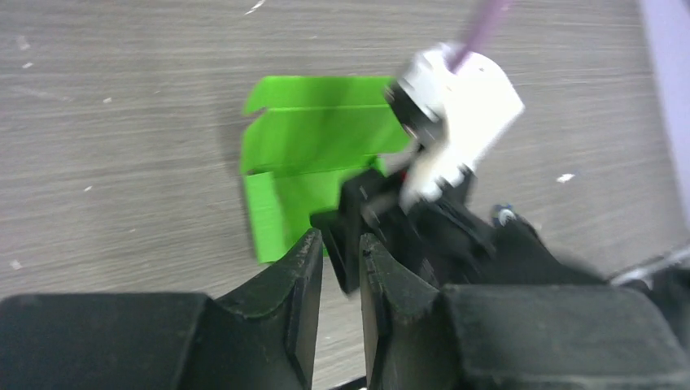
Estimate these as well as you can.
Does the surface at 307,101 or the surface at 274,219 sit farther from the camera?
The surface at 274,219 is more distant.
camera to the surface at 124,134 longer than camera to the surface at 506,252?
Yes.
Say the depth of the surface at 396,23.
Looks like 15.9 in.
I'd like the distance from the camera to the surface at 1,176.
Its depth is about 9.9 in.
